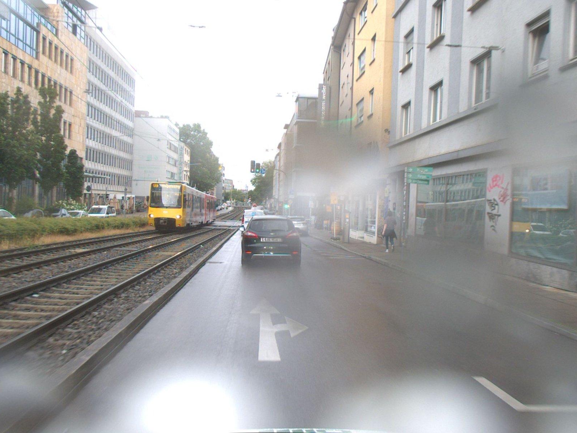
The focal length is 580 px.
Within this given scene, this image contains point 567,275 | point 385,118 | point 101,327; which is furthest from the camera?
point 385,118

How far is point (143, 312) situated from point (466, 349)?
4516 mm

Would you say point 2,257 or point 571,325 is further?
point 2,257

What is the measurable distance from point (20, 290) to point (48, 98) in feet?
130

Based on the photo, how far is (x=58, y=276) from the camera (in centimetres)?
1340

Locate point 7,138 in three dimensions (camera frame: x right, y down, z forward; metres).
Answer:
(-19.26, -5.13, 39.45)

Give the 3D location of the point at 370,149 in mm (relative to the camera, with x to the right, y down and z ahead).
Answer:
(4834, -3781, 34483)

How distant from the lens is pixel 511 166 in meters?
14.7

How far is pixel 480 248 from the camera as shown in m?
16.5

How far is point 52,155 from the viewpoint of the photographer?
45908mm

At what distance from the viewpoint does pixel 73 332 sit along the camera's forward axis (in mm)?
7517

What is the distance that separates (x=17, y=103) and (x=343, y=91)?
2499cm

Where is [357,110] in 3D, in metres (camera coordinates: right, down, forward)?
(4.63, -6.70, 38.87)

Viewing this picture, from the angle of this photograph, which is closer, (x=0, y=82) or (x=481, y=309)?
(x=481, y=309)

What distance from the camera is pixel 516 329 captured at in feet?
27.8

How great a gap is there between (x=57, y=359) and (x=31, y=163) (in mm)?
38795

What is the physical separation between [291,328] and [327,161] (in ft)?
146

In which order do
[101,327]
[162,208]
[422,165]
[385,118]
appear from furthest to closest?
1. [162,208]
2. [385,118]
3. [422,165]
4. [101,327]

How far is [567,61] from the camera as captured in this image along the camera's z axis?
11987 millimetres

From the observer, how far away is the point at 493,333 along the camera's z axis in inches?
320

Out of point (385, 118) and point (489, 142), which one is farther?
point (385, 118)

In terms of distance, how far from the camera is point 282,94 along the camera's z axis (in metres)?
42.7

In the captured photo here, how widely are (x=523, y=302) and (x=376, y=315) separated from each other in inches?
108
